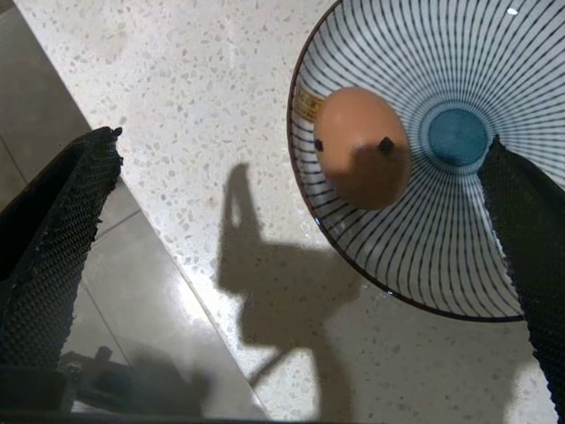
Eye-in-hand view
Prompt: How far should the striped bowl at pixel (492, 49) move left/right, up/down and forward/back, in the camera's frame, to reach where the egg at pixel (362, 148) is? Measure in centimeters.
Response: left by 7.6 cm, down by 5.3 cm and back by 3.9 cm

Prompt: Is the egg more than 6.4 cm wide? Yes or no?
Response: no

